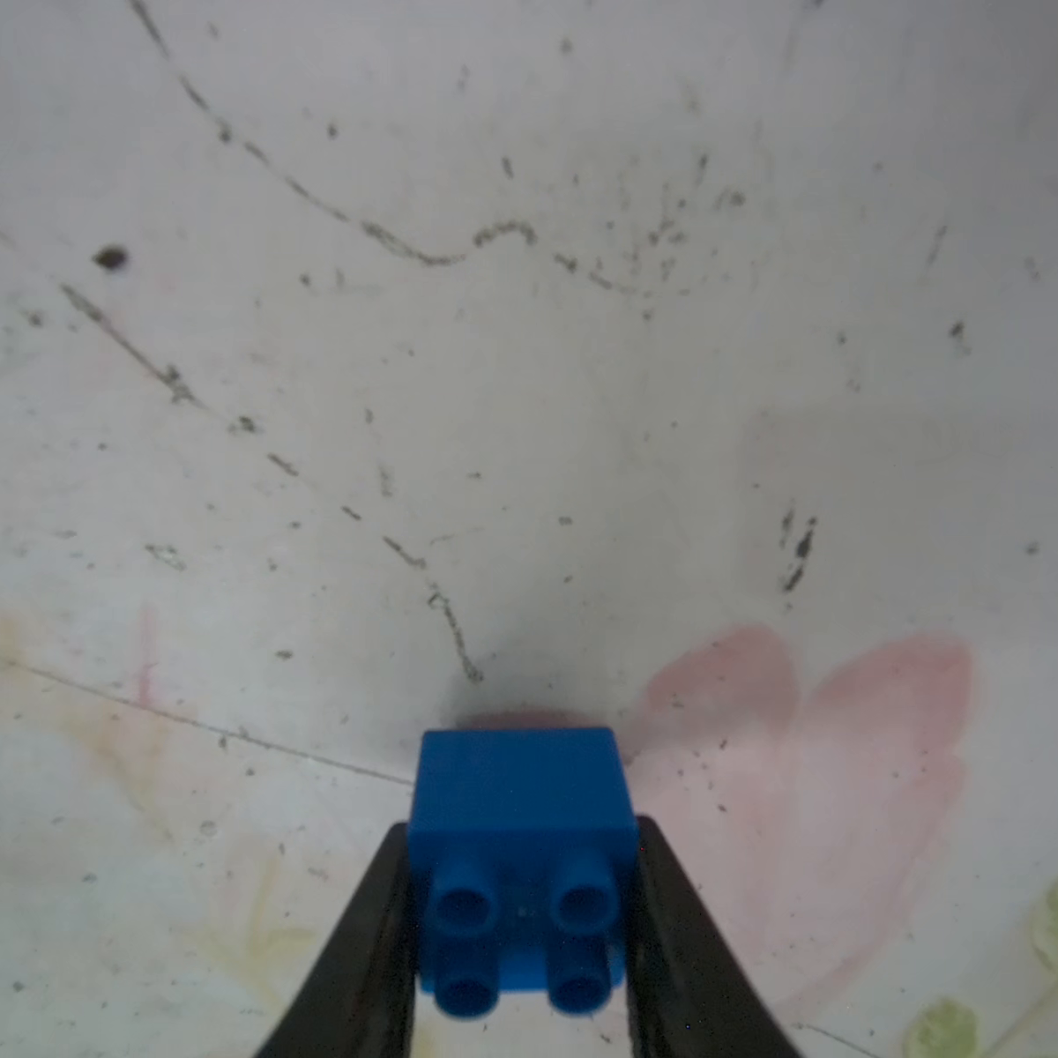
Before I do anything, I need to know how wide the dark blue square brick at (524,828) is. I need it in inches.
Roughly 1.2 inches
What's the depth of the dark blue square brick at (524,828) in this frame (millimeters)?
Roughly 81 millimeters
